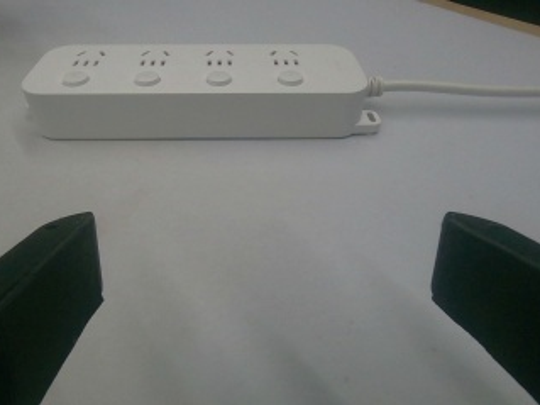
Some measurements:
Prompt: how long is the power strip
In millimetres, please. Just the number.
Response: 194

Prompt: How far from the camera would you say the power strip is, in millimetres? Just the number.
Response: 204

